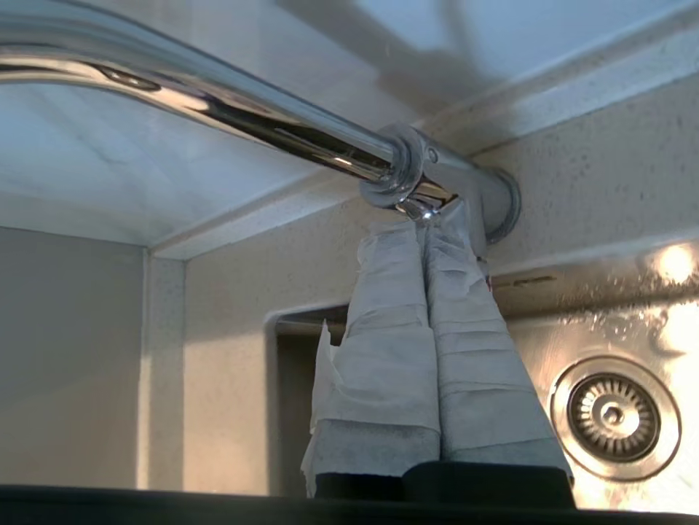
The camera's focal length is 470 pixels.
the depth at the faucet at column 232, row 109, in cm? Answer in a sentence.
The estimated depth of the faucet at column 232, row 109 from the camera is 17.0 centimetres.
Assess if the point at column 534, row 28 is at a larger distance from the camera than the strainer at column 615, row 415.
no
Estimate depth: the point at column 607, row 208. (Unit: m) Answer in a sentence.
The depth of the point at column 607, row 208 is 0.273 metres.
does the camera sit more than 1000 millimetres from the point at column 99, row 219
no
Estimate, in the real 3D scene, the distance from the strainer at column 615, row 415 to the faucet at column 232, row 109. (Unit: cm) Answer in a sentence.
Measured in 3D, the distance from the strainer at column 615, row 415 to the faucet at column 232, row 109 is 45.6 centimetres.
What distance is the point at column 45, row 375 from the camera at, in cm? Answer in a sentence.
Along the camera's viewing axis, the point at column 45, row 375 is 49.5 centimetres out.
